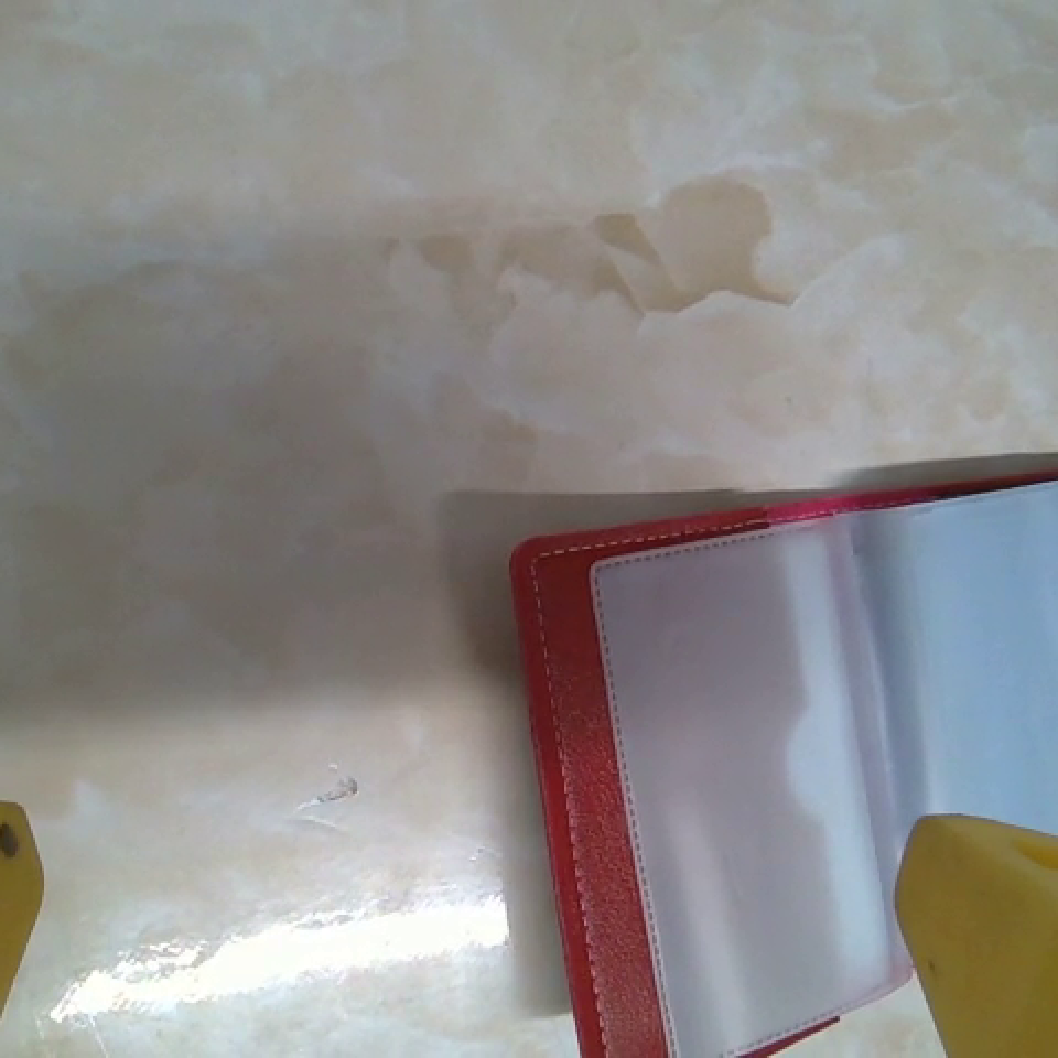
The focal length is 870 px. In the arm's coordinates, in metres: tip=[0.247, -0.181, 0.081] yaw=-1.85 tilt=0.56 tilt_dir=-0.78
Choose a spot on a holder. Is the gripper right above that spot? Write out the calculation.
Holder: pixel (741, 750)
Where the gripper would land: (361, 731)
Gap right in the picture ≈ 0.074 m
Gap up in the picture ≈ -0.006 m
Picture right, in the arm's axes = (cos(yaw), sin(yaw)) = (cos(-1.85), sin(-1.85)) = (-0.276, -0.961)
Picture up, in the arm's axes = (-sin(yaw), cos(yaw)) = (0.961, -0.276)
Move = gap right × picture right + gap up × picture up = 0.074 × (-0.276, -0.961) + (-0.006) × (0.961, -0.276) = (-0.026, -0.069) m
Goal = tip + move = (0.247, -0.181) + (-0.026, -0.069) = (0.221, -0.250) m
Distance to move = √((-0.026)² + (-0.069)²) = 0.074 m
Lined up (within 0.02 m)? 0.074 ≥ 0.02, so no
